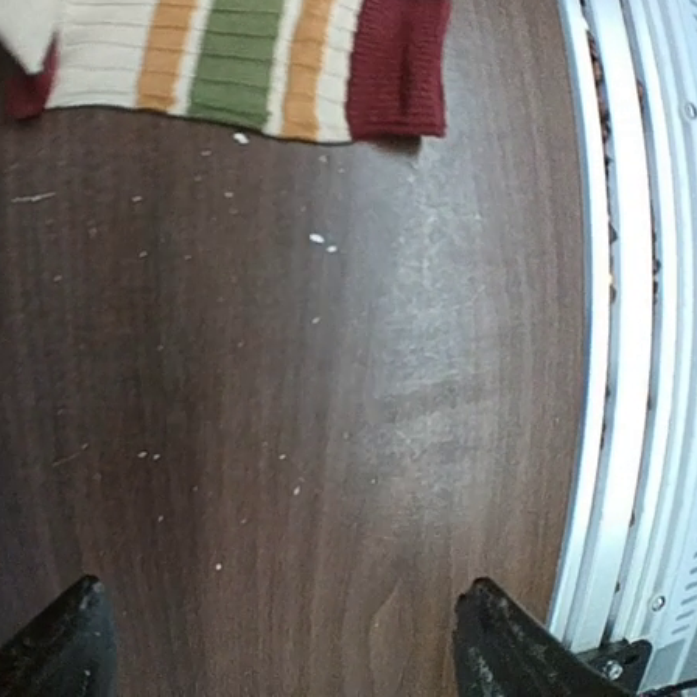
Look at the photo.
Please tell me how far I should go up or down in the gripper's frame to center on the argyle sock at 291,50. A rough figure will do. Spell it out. Up: eleven centimetres
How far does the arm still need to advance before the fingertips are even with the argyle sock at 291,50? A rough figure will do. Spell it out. Sixteen centimetres
